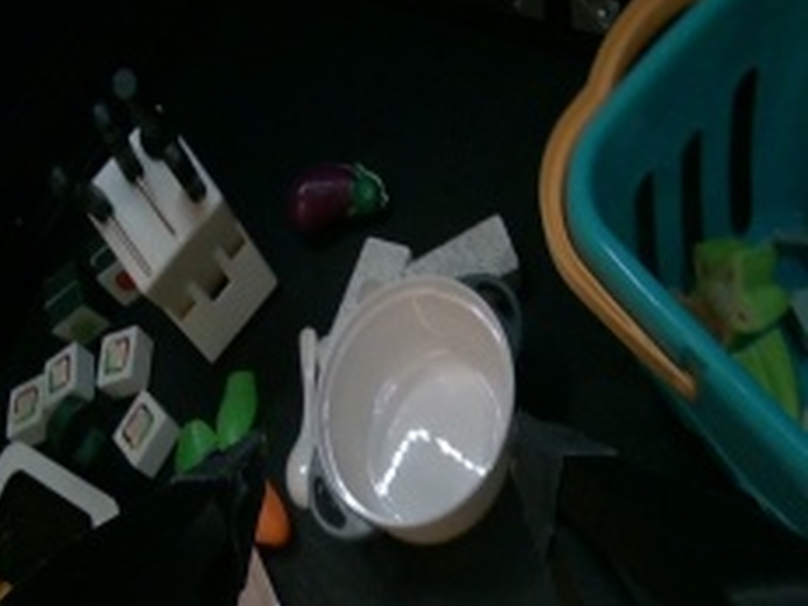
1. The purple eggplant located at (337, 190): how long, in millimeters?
Approximately 73 mm
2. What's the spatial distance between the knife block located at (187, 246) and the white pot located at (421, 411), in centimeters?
Approximately 17.4 cm
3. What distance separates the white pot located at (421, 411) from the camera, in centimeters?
Approximately 36.5 cm
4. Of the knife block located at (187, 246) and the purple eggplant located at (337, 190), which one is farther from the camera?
The purple eggplant
